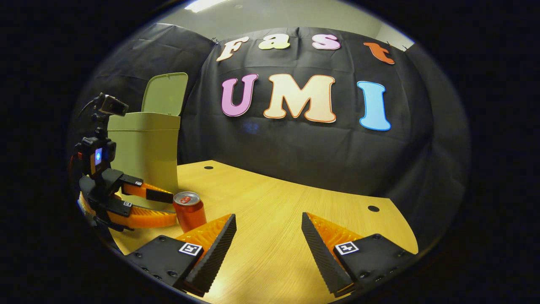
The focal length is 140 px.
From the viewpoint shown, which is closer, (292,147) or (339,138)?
(339,138)

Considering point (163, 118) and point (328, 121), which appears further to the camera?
point (328, 121)

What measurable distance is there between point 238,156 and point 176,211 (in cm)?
60.5

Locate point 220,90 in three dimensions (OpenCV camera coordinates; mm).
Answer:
(-343, -518, 774)

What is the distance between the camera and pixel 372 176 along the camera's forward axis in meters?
0.462

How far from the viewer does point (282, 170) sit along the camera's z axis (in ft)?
2.162

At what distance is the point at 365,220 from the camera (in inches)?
11.67

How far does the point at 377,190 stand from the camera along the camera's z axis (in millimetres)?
455

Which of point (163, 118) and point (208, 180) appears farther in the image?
point (208, 180)

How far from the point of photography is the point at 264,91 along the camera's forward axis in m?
0.642

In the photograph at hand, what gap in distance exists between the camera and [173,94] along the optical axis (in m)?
0.313

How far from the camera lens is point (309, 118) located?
1.846 ft

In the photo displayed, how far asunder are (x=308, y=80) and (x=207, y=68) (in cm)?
92.3

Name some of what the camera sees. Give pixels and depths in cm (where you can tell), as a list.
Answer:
- desk (274, 198): 45.6 cm
- bin (145, 147)
- can (190, 211): 17.6 cm

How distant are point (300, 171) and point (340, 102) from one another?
1.357 ft

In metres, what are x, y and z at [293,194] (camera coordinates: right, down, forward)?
(0.096, 0.171, 0.505)

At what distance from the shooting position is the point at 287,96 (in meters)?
0.594

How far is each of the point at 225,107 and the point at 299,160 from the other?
1.896 ft
